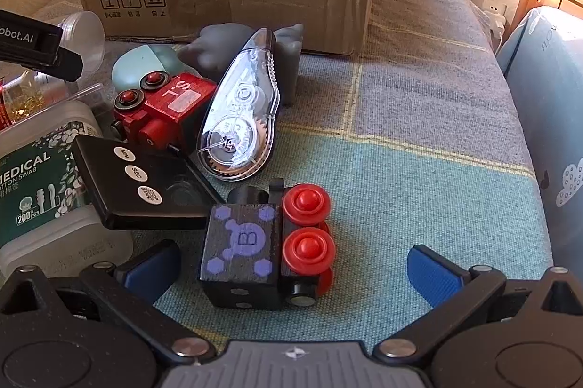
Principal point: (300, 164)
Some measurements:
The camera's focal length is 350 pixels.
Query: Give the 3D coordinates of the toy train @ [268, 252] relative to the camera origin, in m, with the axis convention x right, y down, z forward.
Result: (-0.009, 0.032, 0.125)
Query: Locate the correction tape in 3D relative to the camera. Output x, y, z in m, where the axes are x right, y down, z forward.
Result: (-0.029, -0.015, 0.176)
